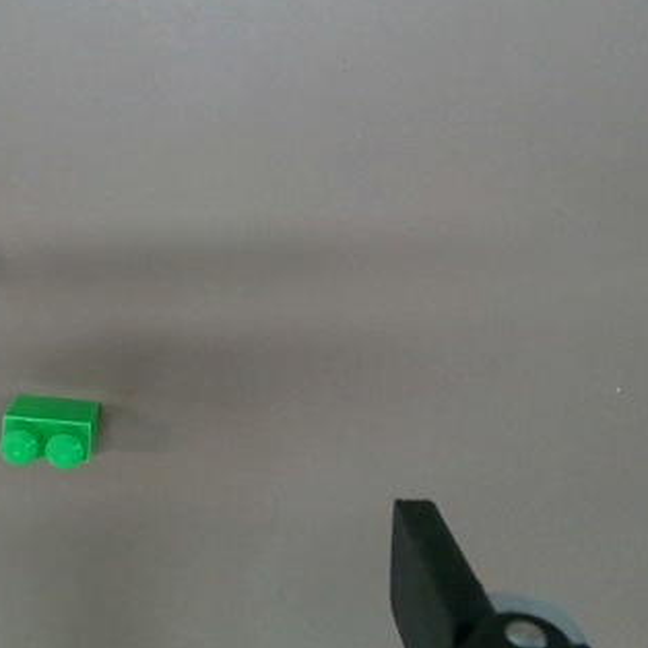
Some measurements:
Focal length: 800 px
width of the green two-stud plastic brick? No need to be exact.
Approximately 0.07 m
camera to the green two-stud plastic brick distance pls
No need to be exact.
Approximately 0.56 m
